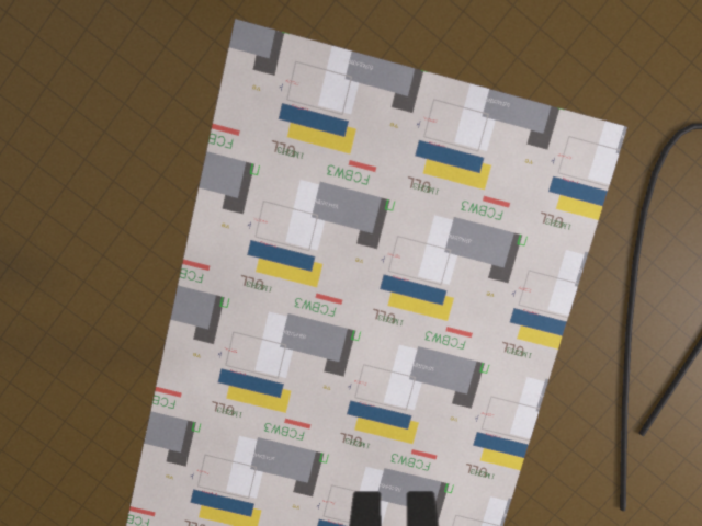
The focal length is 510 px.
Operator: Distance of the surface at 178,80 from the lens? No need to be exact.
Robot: Somewhere near 27 cm.
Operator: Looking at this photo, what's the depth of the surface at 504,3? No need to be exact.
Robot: 25 cm, roughly.
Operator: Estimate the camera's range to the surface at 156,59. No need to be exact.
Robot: 27 cm, roughly.
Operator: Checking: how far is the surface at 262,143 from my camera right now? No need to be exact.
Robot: Estimated at 27 cm.
